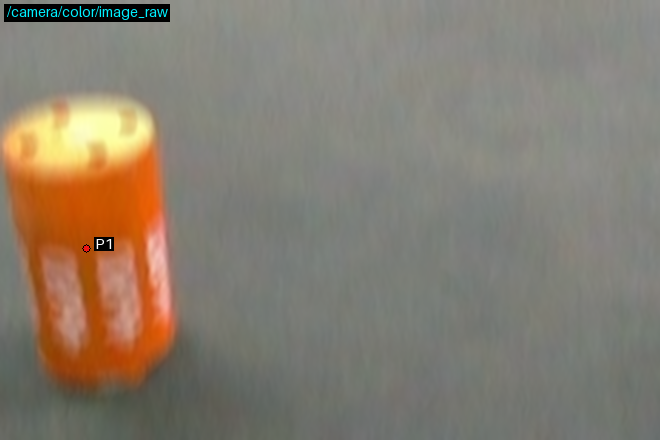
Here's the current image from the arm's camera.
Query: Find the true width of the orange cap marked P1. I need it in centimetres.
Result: 4.3 cm.
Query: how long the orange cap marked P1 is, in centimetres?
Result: 9.0 cm.
